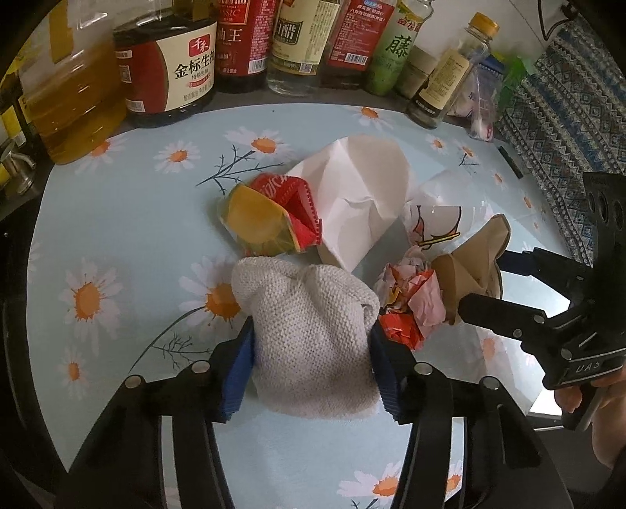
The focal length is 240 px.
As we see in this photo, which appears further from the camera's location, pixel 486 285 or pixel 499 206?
pixel 499 206

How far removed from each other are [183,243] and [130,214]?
5.5cm

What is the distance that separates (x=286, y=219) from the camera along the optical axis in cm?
11.3

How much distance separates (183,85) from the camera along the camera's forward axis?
14.7 cm

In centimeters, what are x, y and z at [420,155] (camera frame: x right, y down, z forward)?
(12.5, -12.4, 24.3)

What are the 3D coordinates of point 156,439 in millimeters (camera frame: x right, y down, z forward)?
(-49, 55, 47)

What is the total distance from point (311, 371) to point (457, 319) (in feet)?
0.305

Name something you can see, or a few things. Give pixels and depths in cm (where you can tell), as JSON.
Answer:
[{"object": "grey knitted cloth", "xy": [313, 333], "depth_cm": 9.5}, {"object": "patterned blue fabric", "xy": [556, 129]}, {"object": "white paper cup", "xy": [360, 200], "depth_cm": 14.4}, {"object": "daisy tablecloth", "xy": [117, 219], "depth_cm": 13.4}]

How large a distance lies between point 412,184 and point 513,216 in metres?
0.268

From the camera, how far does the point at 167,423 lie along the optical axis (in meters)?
0.100

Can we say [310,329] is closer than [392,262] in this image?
Yes

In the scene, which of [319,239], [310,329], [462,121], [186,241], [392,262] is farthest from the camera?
[462,121]

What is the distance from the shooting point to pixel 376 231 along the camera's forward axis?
0.159 m

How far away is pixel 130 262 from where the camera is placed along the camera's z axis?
0.418 ft

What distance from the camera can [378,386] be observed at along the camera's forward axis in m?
0.087

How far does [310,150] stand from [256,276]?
13.9 centimetres

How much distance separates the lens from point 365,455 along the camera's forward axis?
0.388 ft

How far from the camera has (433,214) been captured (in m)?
0.166
